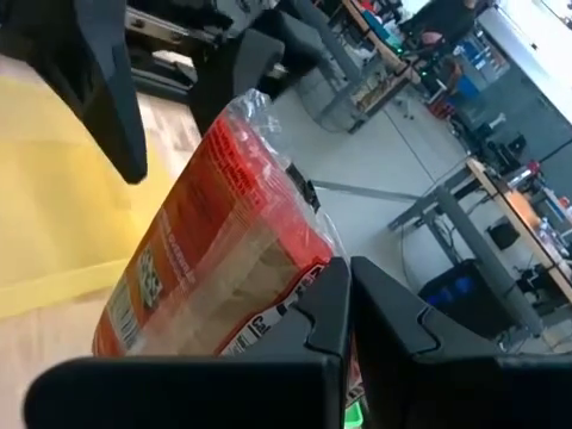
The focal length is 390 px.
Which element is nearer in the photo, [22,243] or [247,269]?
[247,269]

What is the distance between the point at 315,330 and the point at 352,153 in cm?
352.4

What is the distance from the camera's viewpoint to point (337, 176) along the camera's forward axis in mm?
2983

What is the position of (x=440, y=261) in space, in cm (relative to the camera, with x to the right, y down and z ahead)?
(137.0, 41.6, 332.0)

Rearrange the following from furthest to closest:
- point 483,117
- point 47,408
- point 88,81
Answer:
1. point 483,117
2. point 88,81
3. point 47,408

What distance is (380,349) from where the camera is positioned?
0.073m

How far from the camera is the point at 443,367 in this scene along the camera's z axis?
0.049 meters

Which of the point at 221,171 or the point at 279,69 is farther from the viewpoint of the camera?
the point at 279,69

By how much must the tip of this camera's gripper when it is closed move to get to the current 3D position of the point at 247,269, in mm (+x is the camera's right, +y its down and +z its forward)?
(-32, 0, 15)

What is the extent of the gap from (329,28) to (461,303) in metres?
2.580

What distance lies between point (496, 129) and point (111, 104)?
5138 millimetres

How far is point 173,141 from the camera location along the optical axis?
54.4 centimetres

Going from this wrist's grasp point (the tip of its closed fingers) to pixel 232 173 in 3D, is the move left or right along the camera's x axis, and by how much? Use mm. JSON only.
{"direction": "left", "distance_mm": 37}

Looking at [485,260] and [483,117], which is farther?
[483,117]

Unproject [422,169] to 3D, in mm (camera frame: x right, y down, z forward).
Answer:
(1733, -567, 4762)

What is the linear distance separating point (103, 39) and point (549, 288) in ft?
10.181

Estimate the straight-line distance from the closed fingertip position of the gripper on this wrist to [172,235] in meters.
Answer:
0.077

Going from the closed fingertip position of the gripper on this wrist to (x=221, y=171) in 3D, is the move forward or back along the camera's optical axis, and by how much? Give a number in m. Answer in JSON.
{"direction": "forward", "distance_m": 0.027}

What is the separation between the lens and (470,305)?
2.429 m

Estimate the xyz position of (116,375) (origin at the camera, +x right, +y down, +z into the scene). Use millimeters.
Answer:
(-15, 14, 35)

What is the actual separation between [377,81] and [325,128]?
66.3cm

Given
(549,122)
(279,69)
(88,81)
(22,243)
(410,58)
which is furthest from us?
(549,122)

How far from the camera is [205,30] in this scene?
205mm

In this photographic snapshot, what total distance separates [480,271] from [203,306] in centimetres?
266.1

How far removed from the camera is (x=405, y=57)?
3238 millimetres

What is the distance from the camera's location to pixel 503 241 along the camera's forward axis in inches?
118.69

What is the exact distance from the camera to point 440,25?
3263 mm
